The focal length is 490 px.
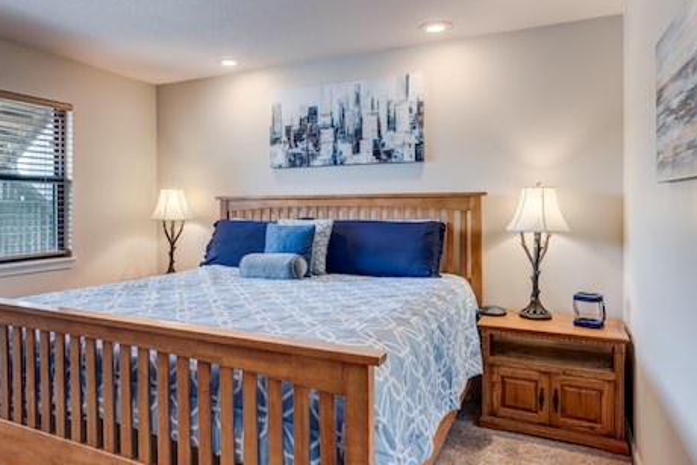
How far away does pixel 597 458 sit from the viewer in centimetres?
255

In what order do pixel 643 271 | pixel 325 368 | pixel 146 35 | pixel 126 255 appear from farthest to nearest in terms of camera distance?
pixel 126 255 > pixel 146 35 > pixel 643 271 > pixel 325 368

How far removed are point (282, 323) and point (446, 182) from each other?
195 centimetres

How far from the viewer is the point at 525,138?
3229mm

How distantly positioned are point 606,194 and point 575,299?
68cm

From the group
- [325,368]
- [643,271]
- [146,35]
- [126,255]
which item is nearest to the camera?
[325,368]

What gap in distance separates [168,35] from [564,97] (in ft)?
8.31

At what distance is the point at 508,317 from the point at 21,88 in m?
3.50

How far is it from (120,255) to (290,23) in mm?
2397

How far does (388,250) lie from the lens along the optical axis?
10.1ft

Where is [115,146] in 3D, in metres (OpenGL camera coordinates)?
(-1.95, 0.72, -3.92)

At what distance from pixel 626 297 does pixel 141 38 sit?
3377mm

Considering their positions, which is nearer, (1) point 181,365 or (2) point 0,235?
(1) point 181,365

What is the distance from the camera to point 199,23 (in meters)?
2.89

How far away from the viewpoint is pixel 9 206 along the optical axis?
3158 millimetres

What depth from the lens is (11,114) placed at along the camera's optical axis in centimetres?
312

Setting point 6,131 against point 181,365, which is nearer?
point 181,365

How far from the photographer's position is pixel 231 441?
143cm

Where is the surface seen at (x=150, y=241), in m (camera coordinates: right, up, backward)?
(-1.80, -0.08, -4.32)

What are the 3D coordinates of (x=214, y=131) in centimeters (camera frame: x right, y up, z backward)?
(-117, 88, -413)

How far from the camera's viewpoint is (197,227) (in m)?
4.26

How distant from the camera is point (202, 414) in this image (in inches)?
57.9

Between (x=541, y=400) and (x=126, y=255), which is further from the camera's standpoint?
(x=126, y=255)
